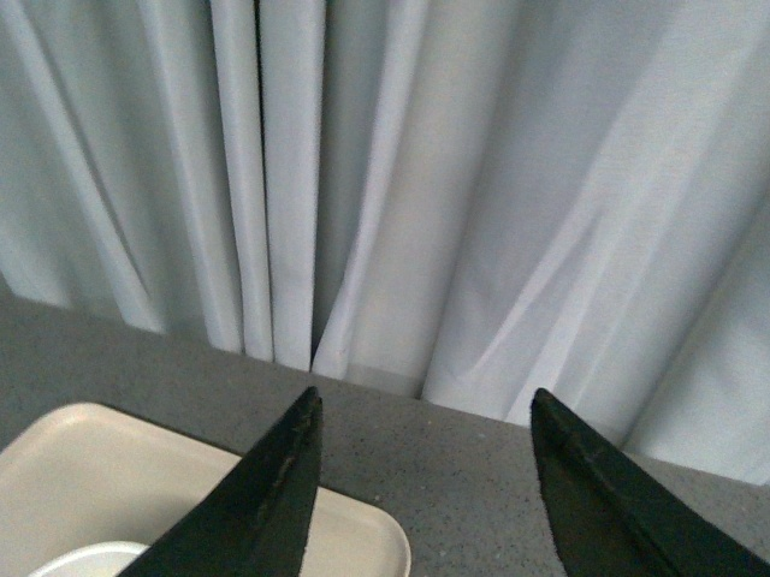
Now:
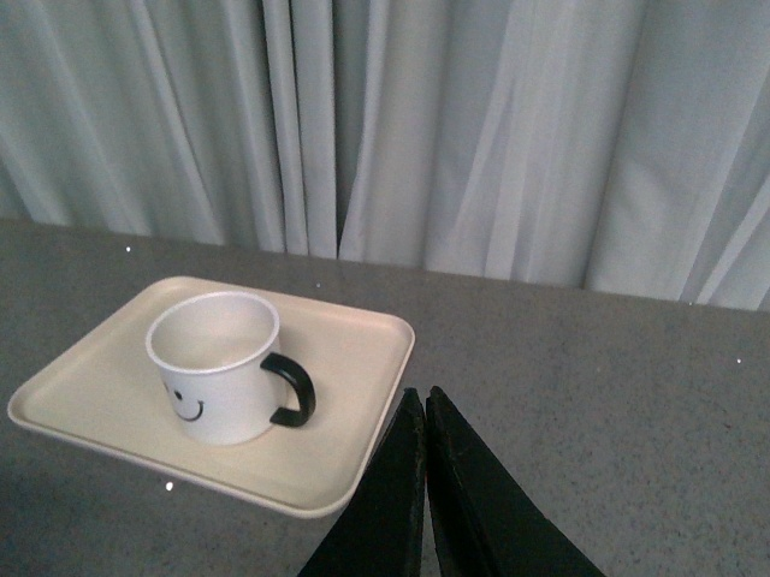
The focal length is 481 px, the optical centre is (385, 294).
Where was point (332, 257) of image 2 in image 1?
[304, 370]
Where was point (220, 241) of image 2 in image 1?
[158, 326]
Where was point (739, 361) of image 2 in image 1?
out of view
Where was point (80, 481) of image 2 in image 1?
out of view
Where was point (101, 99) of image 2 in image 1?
out of view
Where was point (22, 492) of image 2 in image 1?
out of view
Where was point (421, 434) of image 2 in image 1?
on the gripper
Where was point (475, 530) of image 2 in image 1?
on the gripper
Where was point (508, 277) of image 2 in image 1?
hidden
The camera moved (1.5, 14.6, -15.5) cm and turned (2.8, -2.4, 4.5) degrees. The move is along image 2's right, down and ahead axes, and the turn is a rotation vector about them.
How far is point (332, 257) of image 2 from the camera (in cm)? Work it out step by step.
In image 1: (304, 370)
Lens distortion: small
Corrected for the turn = (304, 370) rotated by (-2.8, 2.4, -4.5) degrees = (331, 399)
Shift in y = 399 - 257 = 142 px
Pixels from centre = 399 - 294 = 105 px
Depth = (focal length * move down - pixels from centre * move ahead) / shift = (481 * 14.6 - 105 * (-15.5)) / 142 = (7022.6 - (-1627.5)) / 142 = 8650.1 / 142 = 60.9 cm
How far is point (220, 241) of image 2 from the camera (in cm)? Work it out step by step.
In image 1: (158, 326)
Lens distortion: small
Corrected for the turn = (158, 326) rotated by (-2.8, 2.4, -4.5) degrees = (185, 366)
Shift in y = 366 - 241 = 125 px
Pixels from centre = 366 - 294 = 72 px
Depth = (focal length * move down - pixels from centre * move ahead) / shift = (481 * 14.6 - 72 * (-15.5)) / 125 = (7022.6 - (-1116)) / 125 = 8138.6 / 125 = 65.1 cm
